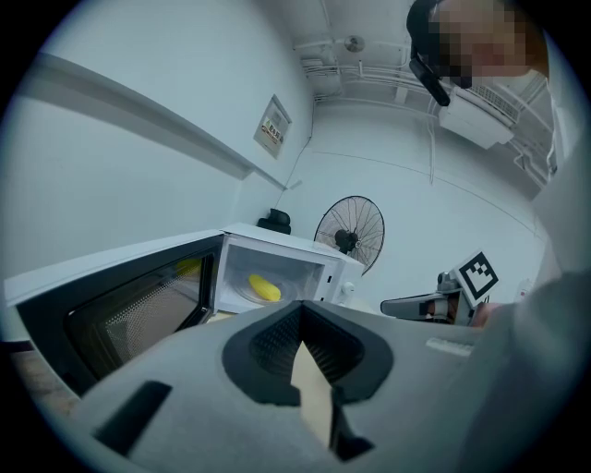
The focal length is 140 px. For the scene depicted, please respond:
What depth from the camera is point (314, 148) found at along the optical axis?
176.6cm

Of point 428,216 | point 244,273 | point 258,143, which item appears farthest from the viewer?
point 428,216

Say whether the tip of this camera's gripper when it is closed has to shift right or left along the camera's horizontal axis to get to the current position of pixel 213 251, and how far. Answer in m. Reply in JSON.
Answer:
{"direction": "left", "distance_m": 0.192}

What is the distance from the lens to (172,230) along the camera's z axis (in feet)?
2.648

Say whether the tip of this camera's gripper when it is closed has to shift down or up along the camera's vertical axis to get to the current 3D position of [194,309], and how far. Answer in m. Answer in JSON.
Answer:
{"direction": "down", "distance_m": 0.117}

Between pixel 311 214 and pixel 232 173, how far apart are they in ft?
3.356

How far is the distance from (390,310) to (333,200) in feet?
5.107

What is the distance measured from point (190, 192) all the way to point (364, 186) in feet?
5.709

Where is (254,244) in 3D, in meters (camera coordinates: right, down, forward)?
(-0.112, 0.025, 0.348)

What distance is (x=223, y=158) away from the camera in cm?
101.1

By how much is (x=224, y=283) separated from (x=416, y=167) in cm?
214.9

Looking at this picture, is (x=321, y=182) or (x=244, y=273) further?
(x=321, y=182)

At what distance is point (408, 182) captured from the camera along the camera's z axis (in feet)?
4.426

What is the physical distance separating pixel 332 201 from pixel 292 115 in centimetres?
117.0

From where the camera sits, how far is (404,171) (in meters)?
1.360

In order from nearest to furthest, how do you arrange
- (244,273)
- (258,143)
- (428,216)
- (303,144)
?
(244,273) → (258,143) → (428,216) → (303,144)

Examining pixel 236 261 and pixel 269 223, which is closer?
pixel 236 261

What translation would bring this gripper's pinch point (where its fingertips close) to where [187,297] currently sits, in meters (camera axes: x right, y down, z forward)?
(-0.228, 0.073, 0.112)

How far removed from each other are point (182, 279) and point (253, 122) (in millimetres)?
1300

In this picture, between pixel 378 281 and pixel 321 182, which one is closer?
pixel 378 281

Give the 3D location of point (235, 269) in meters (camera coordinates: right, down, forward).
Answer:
(-0.276, 0.152, 0.573)

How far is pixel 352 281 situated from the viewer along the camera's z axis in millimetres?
409

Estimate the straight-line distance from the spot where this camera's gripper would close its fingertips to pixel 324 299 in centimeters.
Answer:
36.5

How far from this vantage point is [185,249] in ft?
0.563

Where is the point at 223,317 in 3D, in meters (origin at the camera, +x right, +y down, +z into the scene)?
(-0.219, 0.242, 0.345)

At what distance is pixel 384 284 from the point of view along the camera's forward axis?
1.416 metres

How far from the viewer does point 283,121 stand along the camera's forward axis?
1329mm
